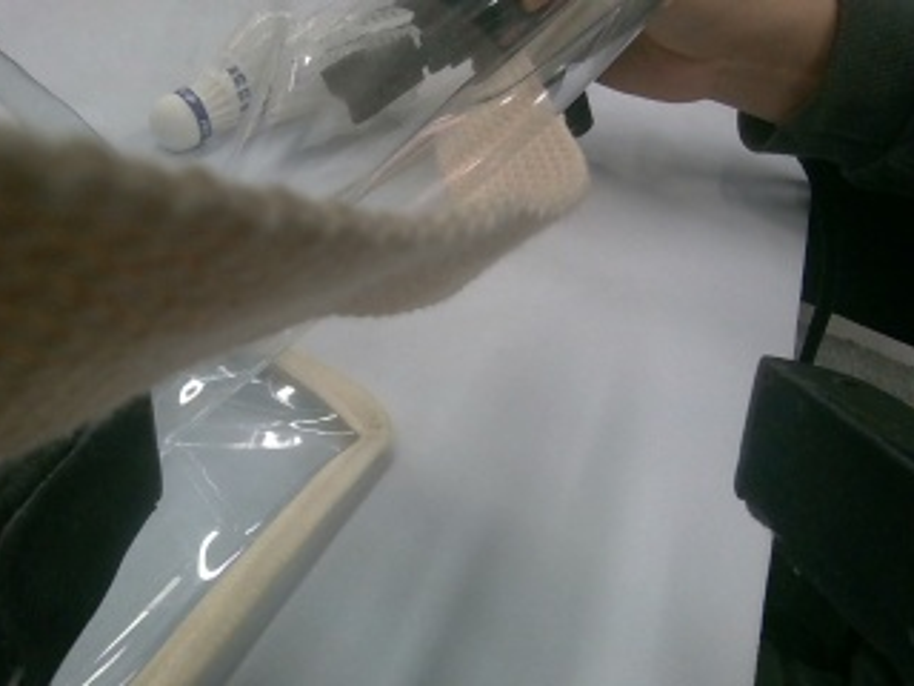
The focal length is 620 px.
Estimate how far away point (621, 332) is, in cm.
24.5
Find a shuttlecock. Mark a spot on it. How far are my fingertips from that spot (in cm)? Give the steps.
Where the fingertips would meet: pixel (436, 384), depth ≈ 11.4 cm
Shuttlecock: pixel (198, 110), depth ≈ 27.9 cm
Forward = object depth − fingertip depth = 27.9 − 11.4 = 16.5 cm
Right of the fingertips ≈ -9.3 cm
Down from the fingertips ≈ -11.3 cm
Distance = √(forward² + right² + down²) = √(16.5² + (-9.3)² + (-11.3)²) = 22.1 cm
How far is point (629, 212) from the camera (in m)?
0.321
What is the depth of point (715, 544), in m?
0.180
